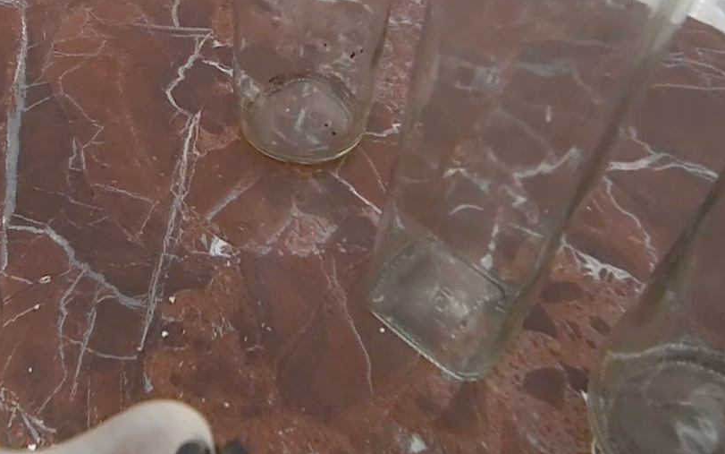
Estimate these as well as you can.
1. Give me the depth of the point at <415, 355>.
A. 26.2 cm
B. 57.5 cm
A.
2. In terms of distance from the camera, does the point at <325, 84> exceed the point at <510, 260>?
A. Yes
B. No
A.
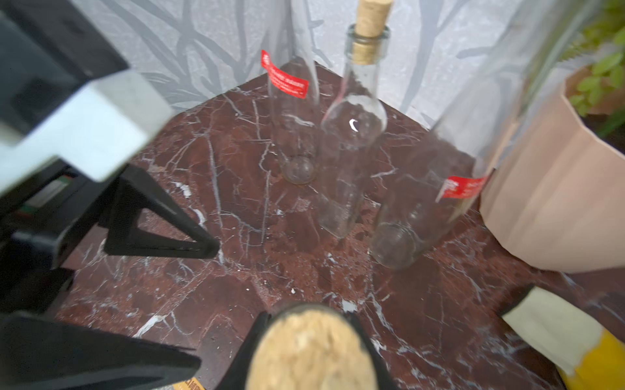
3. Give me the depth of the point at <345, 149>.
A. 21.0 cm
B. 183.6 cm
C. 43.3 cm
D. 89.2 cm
A.
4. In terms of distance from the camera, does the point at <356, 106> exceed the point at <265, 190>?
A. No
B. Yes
A.
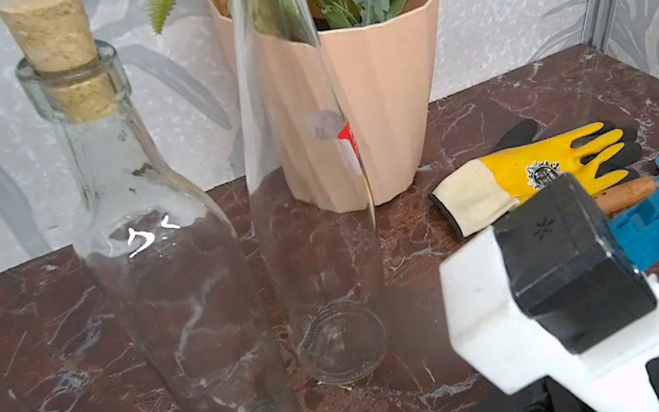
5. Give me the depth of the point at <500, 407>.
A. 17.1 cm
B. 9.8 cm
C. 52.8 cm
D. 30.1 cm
A.
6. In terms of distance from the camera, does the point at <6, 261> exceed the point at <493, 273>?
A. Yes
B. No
A.
